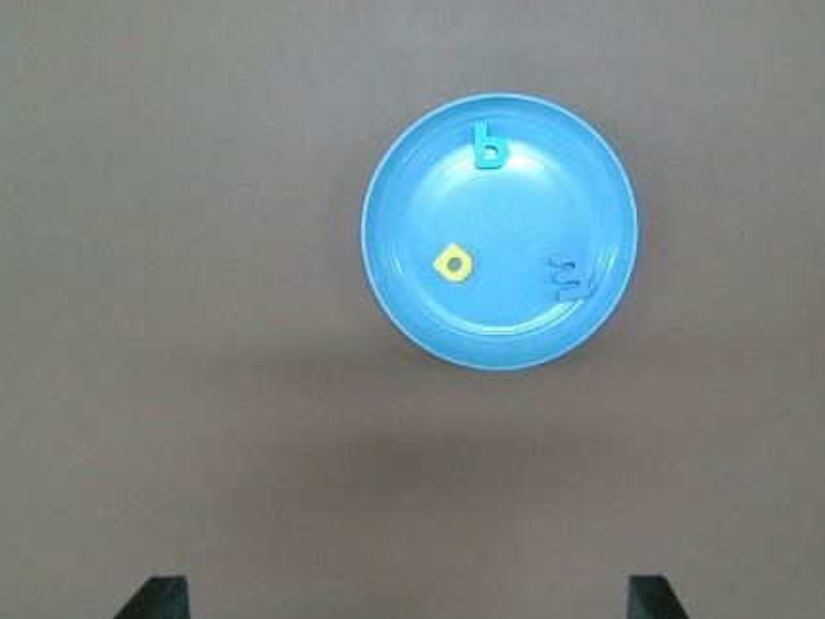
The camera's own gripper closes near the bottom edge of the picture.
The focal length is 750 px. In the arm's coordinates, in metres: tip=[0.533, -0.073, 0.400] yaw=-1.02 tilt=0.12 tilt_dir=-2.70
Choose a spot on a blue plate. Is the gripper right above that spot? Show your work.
Blue plate: pixel (500, 333)
Spot straight below the gripper: (450, 288)
Error right in the picture: about 0.037 m
Error up in the picture: about -0.034 m
Picture right, in the arm's axes = (cos(yaw), sin(yaw)) = (cos(-1.02), sin(-1.02)) = (0.523, -0.852)
Picture up, in the arm's axes = (-sin(yaw), cos(yaw)) = (0.852, 0.523)
Move = error right * picture right + error up * picture up = 0.037 * (0.523, -0.852) + (-0.034) * (0.852, 0.523) = (-0.010, -0.049) m
Target = tip + move = (0.533, -0.073) + (-0.010, -0.049) = (0.523, -0.122) m
Length of the move = sqrt((-0.010)^2 + (-0.049)^2) = 0.050 m
Lined up (within 0.02 m)? 0.050 >= 0.02, so no
